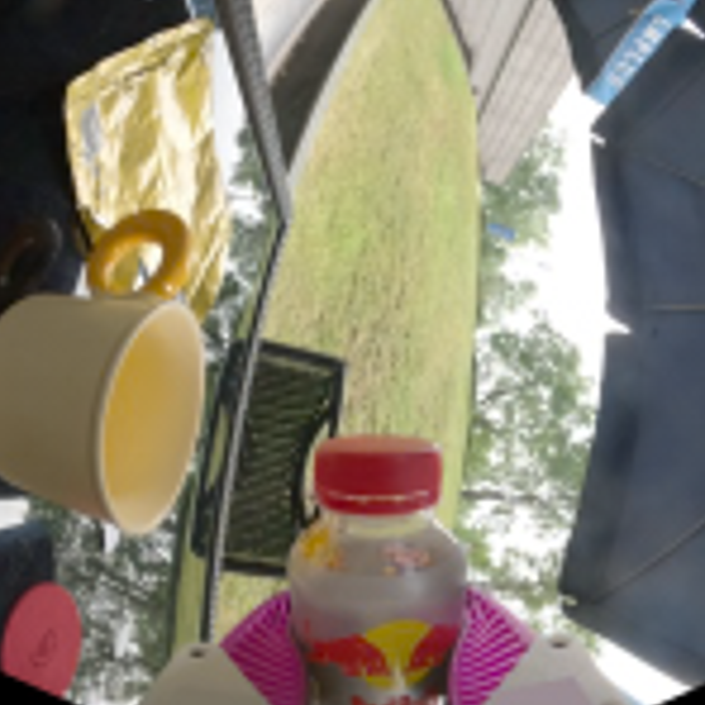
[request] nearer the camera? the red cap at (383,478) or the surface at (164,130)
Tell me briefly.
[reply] Should be the red cap at (383,478).
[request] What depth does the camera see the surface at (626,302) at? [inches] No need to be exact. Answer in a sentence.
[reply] The surface at (626,302) sits about 65 in away.
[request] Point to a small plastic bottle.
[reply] (373,597)
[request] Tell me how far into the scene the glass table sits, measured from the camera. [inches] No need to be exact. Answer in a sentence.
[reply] I can't spot any glass table.
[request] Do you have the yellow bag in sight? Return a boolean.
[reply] True
